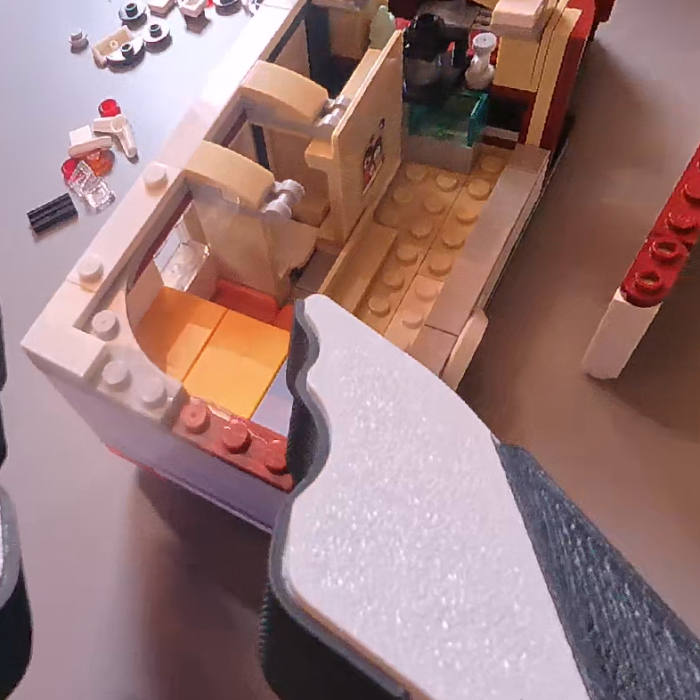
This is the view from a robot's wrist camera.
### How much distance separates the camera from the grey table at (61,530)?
The z-distance from the camera to the grey table at (61,530) is 175 millimetres.

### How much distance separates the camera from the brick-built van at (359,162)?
The z-distance from the camera to the brick-built van at (359,162) is 166 millimetres.

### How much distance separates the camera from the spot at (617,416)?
The z-distance from the camera to the spot at (617,416) is 188 millimetres.

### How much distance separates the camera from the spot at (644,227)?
The z-distance from the camera to the spot at (644,227) is 213 millimetres.

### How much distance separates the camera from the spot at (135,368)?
The z-distance from the camera to the spot at (135,368) is 124 millimetres.

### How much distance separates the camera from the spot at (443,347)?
The z-distance from the camera to the spot at (443,347) is 169 millimetres.

